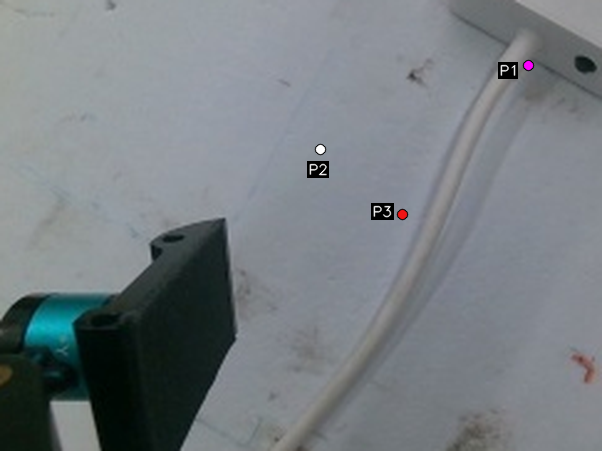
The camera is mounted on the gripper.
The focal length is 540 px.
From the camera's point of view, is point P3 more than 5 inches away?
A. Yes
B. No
A

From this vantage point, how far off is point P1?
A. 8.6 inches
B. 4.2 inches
A

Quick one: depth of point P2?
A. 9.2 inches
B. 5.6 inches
A

